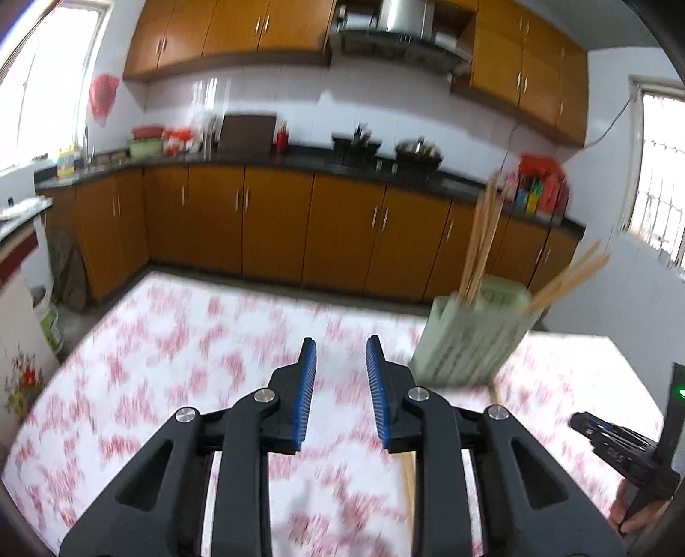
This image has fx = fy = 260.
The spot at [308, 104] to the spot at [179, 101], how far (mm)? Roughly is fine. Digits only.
1133
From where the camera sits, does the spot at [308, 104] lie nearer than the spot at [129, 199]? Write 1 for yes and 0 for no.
0
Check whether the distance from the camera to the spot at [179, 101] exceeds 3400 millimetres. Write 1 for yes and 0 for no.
0
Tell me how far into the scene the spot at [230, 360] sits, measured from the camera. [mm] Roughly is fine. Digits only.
311
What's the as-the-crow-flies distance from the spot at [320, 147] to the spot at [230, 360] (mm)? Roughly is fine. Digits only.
1755
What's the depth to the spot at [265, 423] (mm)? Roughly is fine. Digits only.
68
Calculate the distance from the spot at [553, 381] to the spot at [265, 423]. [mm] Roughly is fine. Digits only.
521
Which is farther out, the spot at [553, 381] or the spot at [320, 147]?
spot at [320, 147]
